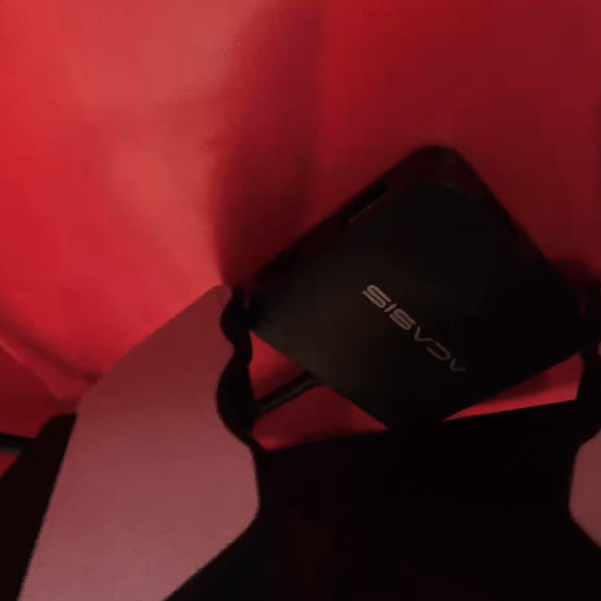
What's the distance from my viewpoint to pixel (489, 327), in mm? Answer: 122 mm
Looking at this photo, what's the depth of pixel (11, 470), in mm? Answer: 87 mm
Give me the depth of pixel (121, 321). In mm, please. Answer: 159 mm
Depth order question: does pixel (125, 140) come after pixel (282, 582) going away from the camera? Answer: no
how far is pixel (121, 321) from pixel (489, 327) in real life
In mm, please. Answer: 93 mm
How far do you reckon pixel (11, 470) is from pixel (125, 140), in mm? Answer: 67 mm
